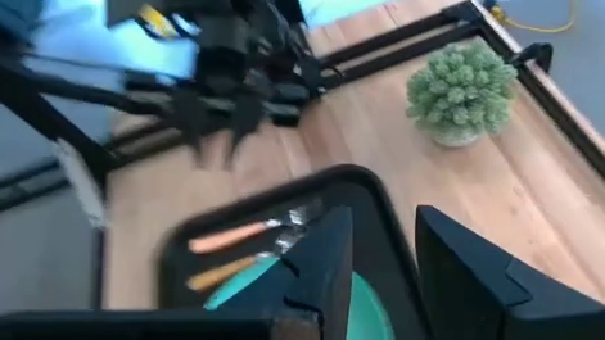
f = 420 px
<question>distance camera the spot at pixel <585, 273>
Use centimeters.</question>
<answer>Somewhere near 48.0 cm.</answer>
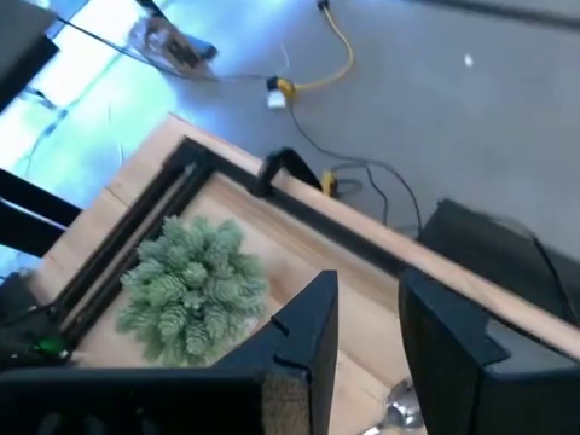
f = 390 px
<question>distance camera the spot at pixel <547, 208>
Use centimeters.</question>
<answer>Somewhere near 115.7 cm.</answer>
